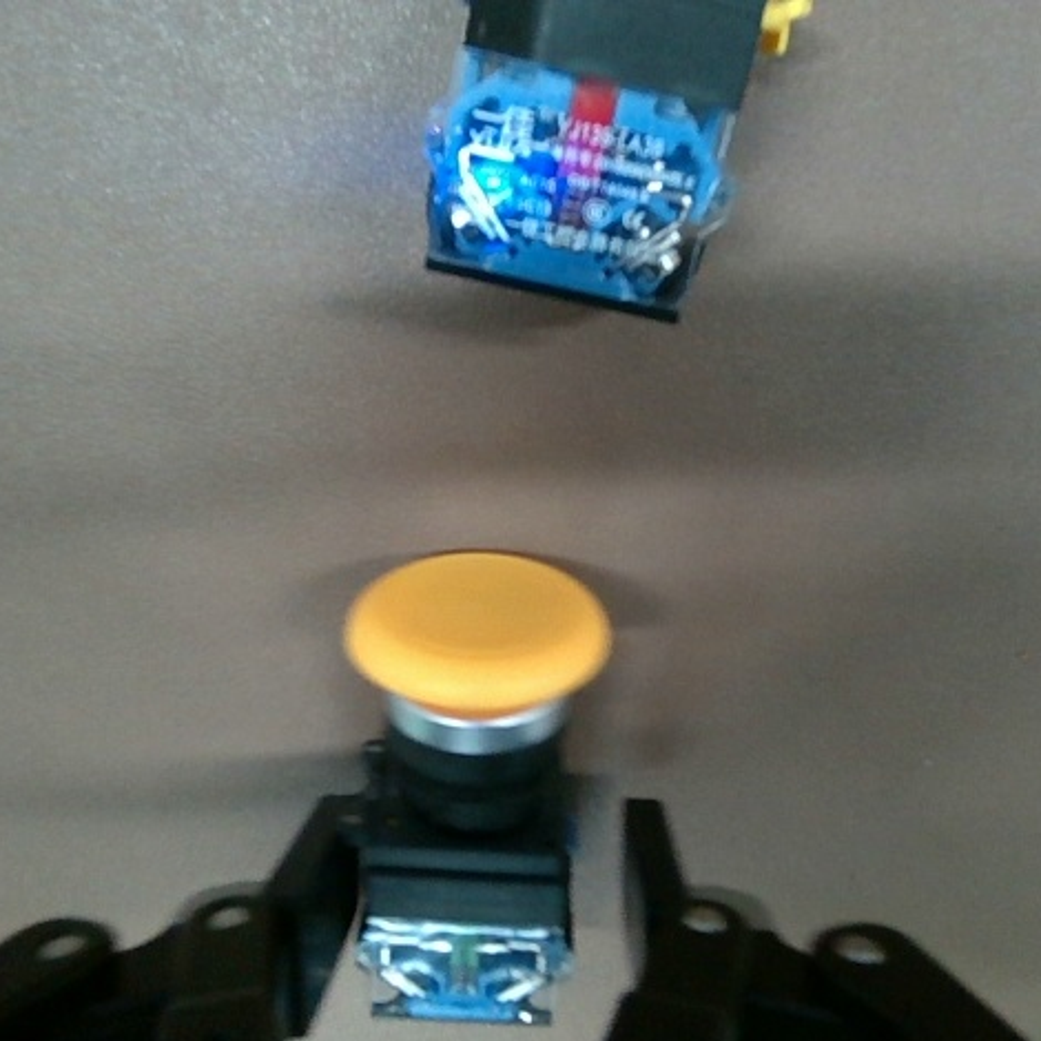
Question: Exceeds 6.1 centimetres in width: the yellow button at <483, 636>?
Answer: no

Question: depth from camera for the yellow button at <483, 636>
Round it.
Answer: around 12 centimetres

